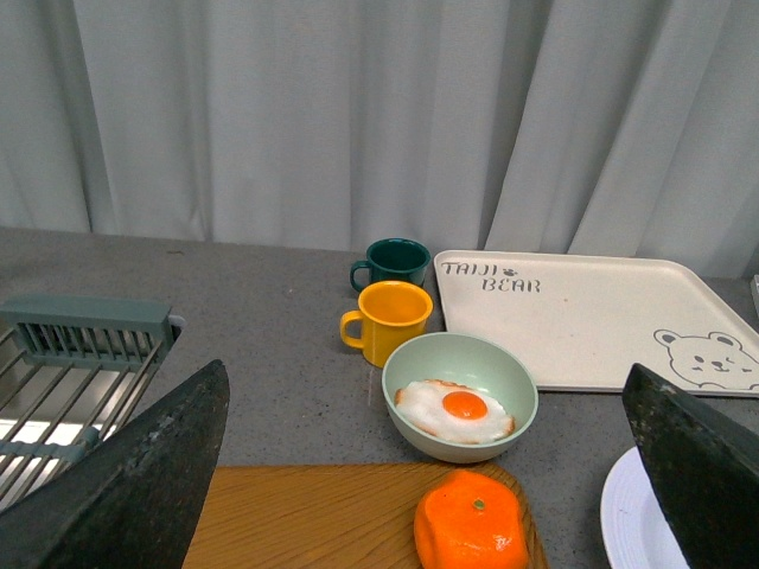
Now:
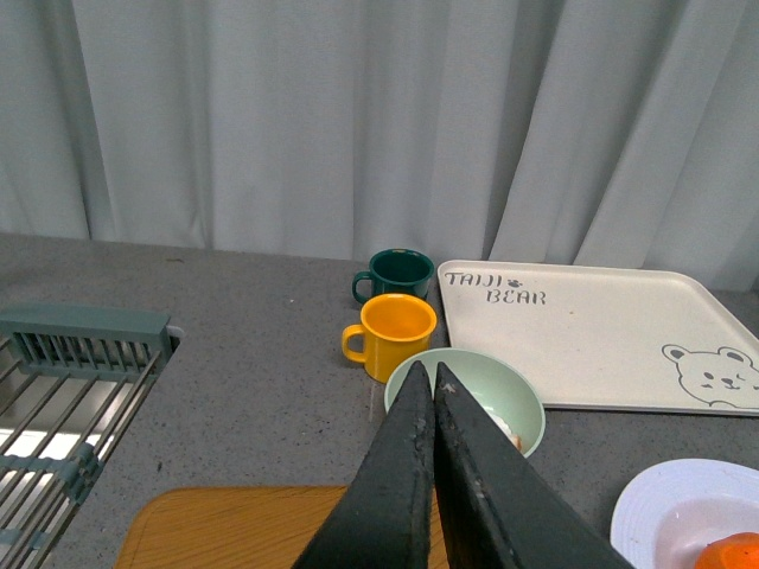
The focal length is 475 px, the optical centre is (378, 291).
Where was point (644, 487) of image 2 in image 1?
[633, 464]
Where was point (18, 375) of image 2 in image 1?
[22, 365]
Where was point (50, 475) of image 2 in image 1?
[56, 461]
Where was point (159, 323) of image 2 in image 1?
[161, 312]
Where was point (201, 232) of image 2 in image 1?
[200, 225]
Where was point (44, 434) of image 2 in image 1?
[48, 423]
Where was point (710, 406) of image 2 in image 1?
[700, 387]
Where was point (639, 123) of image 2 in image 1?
[630, 113]
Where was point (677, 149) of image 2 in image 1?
[668, 139]
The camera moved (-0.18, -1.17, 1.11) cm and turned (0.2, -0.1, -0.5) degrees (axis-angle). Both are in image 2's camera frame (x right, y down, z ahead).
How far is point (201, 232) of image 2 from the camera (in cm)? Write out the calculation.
In image 1: (200, 225)
Lens distortion: small
With the camera's turn undone = (200, 225) rotated by (-0.2, 0.1, 0.5) degrees = (202, 225)
Parallax in y = 225 − 232 = -7 px, too small to triangulate
Estimated depth ≈ 69.8 cm
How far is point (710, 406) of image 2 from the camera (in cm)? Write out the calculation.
In image 1: (700, 387)
Lens distortion: small
With the camera's turn undone = (700, 387) rotated by (-0.2, 0.1, 0.5) degrees = (701, 392)
Parallax in y = 392 − 406 = -14 px
Pixels from centre = 392 − 291 = 101 px
Depth = (focal length × move down − pixels from centre × move ahead) / parallax = (475 × (-1.17) − 101 × 1.11) / (-14) = (-555.75 − 112.11) / (-14) = -667.86 / (-14) = 47.7 cm
